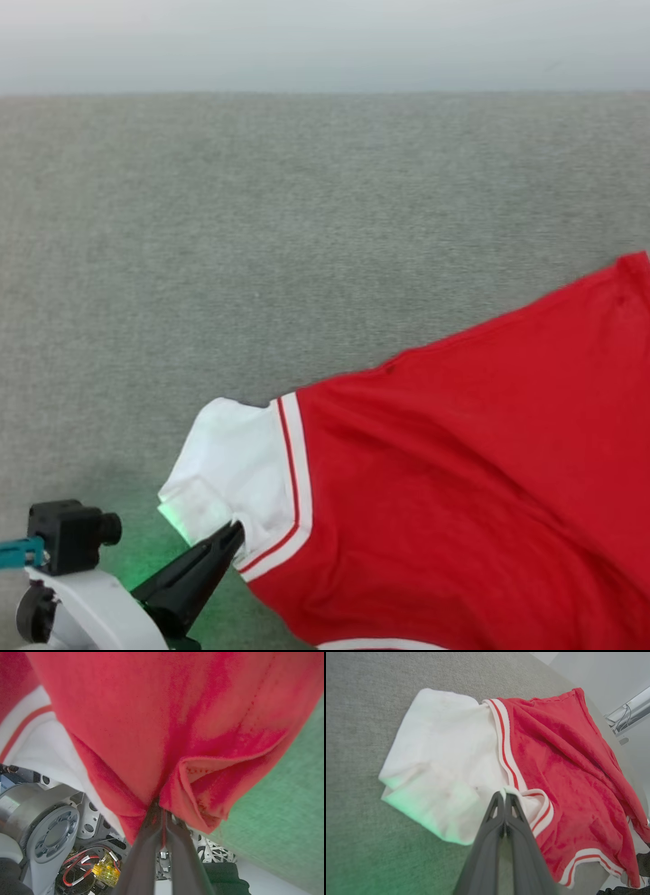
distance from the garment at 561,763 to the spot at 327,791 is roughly 23 cm
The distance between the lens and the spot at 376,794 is 10 cm.
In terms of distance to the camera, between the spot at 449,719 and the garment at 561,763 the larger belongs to the garment at 561,763.
